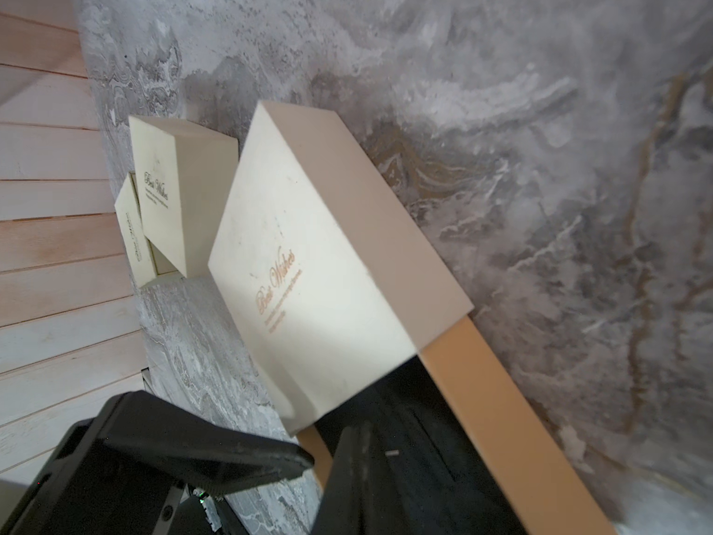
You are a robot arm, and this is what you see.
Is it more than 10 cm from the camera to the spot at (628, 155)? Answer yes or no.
No
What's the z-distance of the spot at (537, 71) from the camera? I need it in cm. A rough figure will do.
8
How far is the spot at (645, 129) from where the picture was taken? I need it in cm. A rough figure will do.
7
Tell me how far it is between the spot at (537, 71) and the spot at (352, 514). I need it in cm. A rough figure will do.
11
